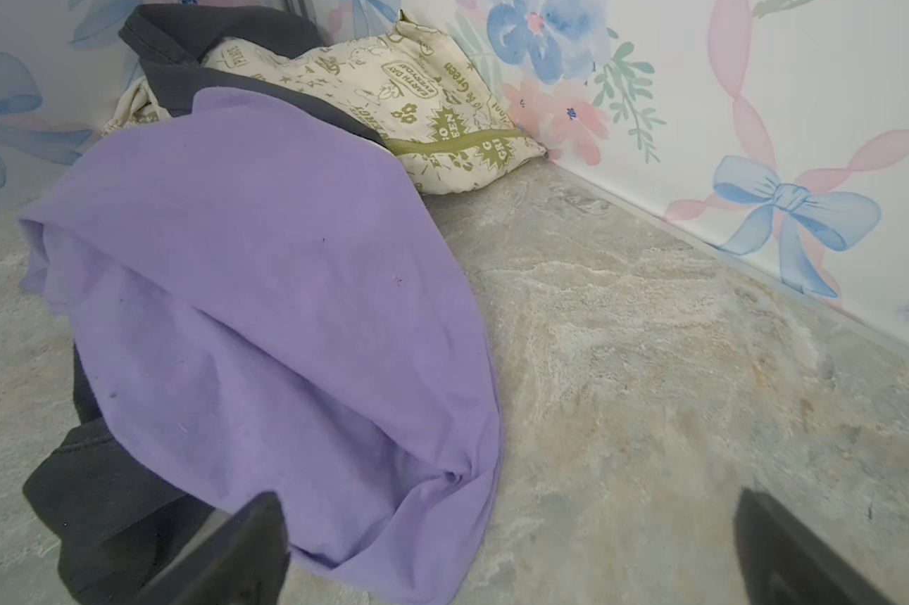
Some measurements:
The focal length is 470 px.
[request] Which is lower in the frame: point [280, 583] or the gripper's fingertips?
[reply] point [280, 583]
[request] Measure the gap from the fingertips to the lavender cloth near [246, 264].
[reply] ~10.1 in
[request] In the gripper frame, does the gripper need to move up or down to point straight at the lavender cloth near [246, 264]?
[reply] down
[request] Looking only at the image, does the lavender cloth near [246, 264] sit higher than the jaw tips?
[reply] yes
